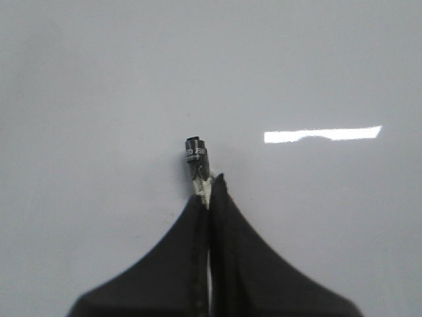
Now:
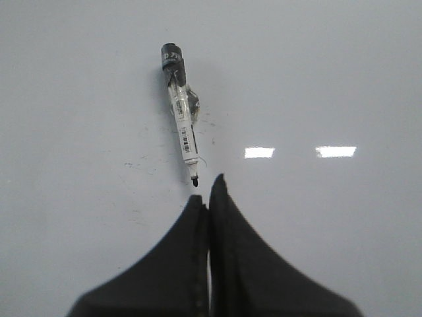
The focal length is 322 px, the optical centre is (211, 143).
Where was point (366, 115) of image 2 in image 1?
[392, 200]
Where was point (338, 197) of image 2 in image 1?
[364, 282]
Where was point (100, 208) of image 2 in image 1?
hidden
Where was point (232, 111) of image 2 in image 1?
[256, 196]
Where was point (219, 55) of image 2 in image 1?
[242, 139]
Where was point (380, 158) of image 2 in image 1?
[406, 244]
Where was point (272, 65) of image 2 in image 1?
[295, 148]
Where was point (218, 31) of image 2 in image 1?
[239, 114]
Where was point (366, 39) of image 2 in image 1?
[392, 121]
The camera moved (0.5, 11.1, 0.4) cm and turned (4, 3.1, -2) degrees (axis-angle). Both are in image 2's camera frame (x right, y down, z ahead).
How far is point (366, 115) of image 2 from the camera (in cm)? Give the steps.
Match in image 1: (392, 200)
Lens distortion: small
Without the rotation = (392, 200) rotated by (-4, -3.1, 2) degrees = (370, 227)
Disparity in y = 227 - 115 = 112 px
Pixels from centre = 227 - 143 = 84 px
Depth = (focal length × move down - pixels from centre × move ahead) / disparity = (322 × 11.1 - 84 × 0.4) / 112 = (3574.2 - 33.6) / 112 = 3540.6 / 112 = 31.6 cm
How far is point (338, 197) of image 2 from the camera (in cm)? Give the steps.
Match in image 1: (364, 282)
Lens distortion: small
Without the rotation = (364, 282) rotated by (-4, -3.1, 2) degrees = (343, 311)
Disparity in y = 311 - 197 = 114 px
Pixels from centre = 311 - 143 = 168 px
Depth = (focal length × move down - pixels from centre × move ahead) / disparity = (322 × 11.1 - 168 × 0.4) / 114 = (3574.2 - 67.2) / 114 = 3507 / 114 = 30.8 cm
